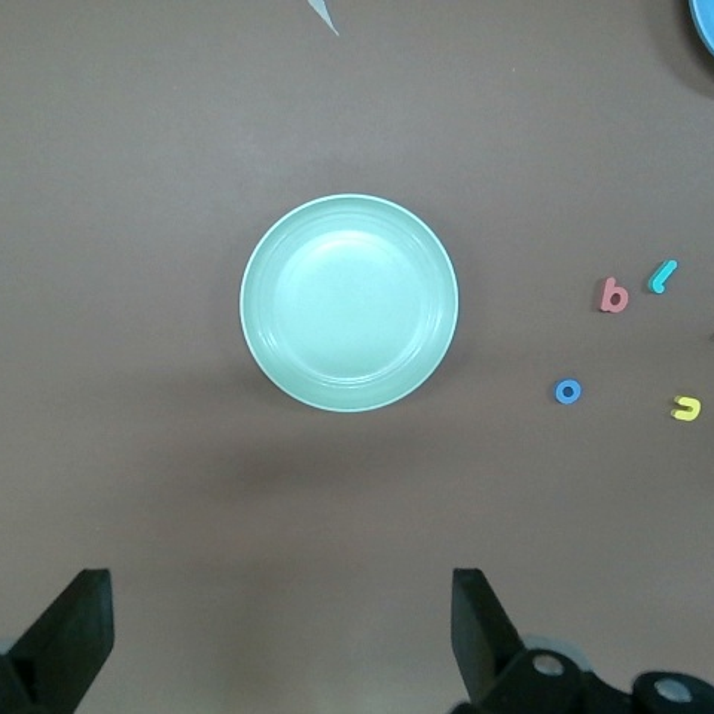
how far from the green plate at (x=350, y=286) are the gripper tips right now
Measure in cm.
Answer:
39.9 cm
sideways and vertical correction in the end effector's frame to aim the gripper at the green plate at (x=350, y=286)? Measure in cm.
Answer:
right by 3.8 cm, up by 10.1 cm
